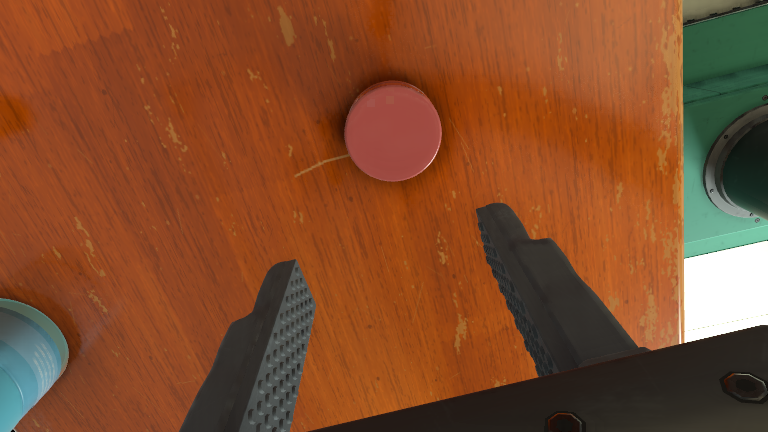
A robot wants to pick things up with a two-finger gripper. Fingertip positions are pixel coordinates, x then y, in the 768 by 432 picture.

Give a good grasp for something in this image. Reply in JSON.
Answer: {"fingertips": [[324, 136], [463, 119]]}

